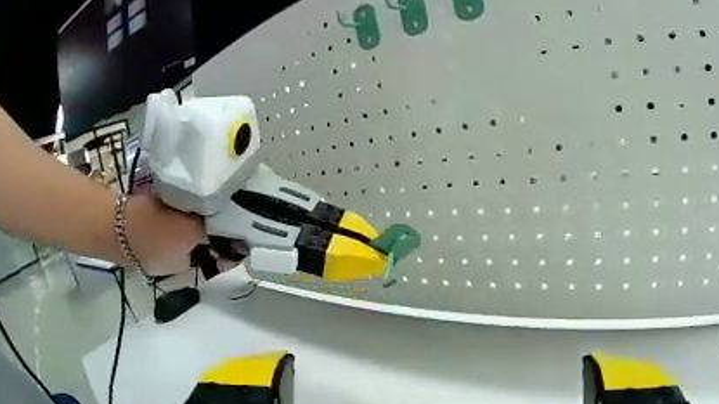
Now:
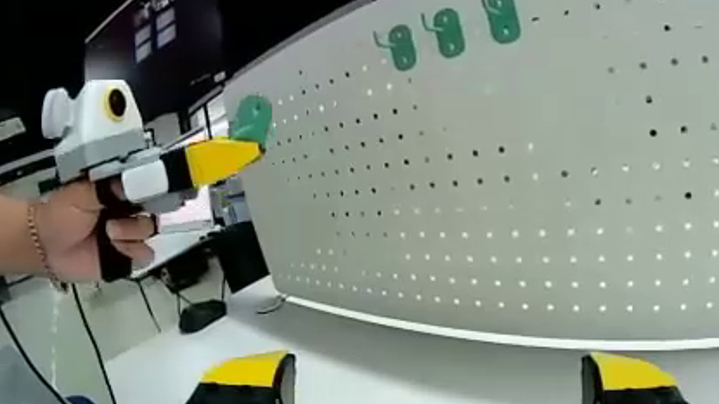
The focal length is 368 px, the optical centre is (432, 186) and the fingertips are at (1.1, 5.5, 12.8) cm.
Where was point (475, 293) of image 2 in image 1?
[442, 273]
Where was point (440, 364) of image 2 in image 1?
[412, 346]
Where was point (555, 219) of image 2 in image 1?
[522, 196]
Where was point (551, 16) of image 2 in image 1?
out of view
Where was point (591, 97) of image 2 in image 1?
[559, 75]
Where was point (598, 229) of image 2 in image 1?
[565, 206]
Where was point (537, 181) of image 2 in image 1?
[506, 157]
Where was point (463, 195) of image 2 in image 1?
[432, 172]
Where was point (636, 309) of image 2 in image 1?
[606, 287]
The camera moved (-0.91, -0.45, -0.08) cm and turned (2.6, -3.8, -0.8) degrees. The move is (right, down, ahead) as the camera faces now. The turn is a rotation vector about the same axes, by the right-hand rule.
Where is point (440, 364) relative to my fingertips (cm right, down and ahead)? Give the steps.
Same point in image 1: (412, 346)
Lens distortion: too large to triangulate
Depth by eye ≈ 35.1 cm
Right of the camera ≈ 0.9 cm
Down from the camera ≈ 18.6 cm
From the fingertips = (right, down, depth) − fingertips = (0.9, 18.6, 35.1) − (1.1, 5.5, 12.8) = (-0.2, 13.1, 22.3) cm
Between the fingers? no
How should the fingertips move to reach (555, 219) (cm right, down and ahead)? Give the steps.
Same point in image 1: (522, 196)
Lens distortion: small
Corrected for the turn = (522, 196) rotated by (-2.6, 3.8, 0.8) degrees = (548, 215)
Shift in x = 548 − 555 = -7 px, too small to triangulate
Depth by eye ≈ 30.3 cm
Right of the camera ≈ 10.6 cm
Down from the camera ≈ 2.8 cm
From the fingertips = (right, down, depth) − fingertips = (10.6, 2.8, 30.3) − (1.1, 5.5, 12.8) = (9.5, -2.7, 17.5) cm
Between the fingers? no
